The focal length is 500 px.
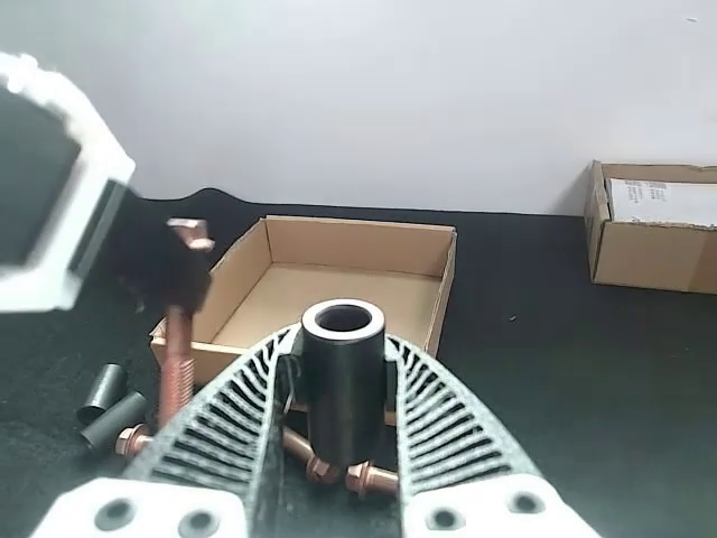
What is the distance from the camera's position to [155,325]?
361 mm

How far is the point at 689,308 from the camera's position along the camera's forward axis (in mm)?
336

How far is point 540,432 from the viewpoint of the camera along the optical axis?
0.263 meters

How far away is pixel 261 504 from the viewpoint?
0.083 meters

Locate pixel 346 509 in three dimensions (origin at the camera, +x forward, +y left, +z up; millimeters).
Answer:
(234, 12, -111)

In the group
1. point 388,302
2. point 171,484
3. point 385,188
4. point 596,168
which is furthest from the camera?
point 385,188

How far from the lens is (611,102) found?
0.415 m

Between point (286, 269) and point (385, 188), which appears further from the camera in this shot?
point (385, 188)

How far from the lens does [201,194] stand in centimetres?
57.4

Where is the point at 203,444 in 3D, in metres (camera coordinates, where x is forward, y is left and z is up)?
(0.089, 0.030, -0.031)

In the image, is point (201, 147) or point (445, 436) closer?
point (445, 436)

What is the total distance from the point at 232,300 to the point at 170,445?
28.3cm

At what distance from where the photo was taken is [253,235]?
39.0 centimetres

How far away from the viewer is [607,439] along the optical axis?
25.6 centimetres

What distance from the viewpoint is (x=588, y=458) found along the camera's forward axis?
0.248 metres

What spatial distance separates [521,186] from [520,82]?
9.2 centimetres

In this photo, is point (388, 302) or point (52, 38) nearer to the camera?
point (388, 302)

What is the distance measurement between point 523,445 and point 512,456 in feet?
0.614

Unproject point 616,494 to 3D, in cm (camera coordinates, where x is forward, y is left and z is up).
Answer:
(23.0, -11.1, -10.3)

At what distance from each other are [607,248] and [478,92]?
0.179 metres

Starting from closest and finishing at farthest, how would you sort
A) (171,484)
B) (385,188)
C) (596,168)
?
(171,484) < (596,168) < (385,188)

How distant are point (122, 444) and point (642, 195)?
0.399 m

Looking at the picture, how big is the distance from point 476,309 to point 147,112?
0.421m
